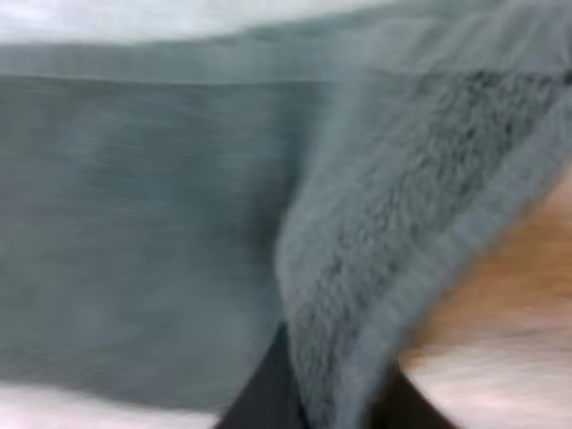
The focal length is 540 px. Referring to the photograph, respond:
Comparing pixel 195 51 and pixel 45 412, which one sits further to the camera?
pixel 45 412

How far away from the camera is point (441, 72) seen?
0.142 metres

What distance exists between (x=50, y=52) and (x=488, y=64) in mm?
122

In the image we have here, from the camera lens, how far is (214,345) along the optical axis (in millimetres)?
166

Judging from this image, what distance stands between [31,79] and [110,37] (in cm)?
2.8

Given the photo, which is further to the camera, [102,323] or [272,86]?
[102,323]

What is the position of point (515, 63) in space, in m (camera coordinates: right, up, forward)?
(0.055, 0.040, 0.137)

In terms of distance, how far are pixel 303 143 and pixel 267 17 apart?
3.5 cm

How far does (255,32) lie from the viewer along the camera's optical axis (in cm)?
14.9

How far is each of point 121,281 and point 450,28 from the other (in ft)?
0.391

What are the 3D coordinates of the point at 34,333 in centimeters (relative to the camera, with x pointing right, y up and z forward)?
(-8.4, -3.6, 17.8)

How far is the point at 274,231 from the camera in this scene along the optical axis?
0.500 ft

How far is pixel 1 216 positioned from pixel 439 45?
140 millimetres

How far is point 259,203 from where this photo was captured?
155 millimetres

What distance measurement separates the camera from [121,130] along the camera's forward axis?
0.162 meters

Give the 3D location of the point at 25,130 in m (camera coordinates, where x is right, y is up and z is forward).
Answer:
(-0.081, 0.028, 0.167)

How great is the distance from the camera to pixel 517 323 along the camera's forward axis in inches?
6.01

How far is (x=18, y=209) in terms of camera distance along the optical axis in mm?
171

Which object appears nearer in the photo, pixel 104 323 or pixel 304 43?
pixel 304 43

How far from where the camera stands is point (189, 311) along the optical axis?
0.166 meters

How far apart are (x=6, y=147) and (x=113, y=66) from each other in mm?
44
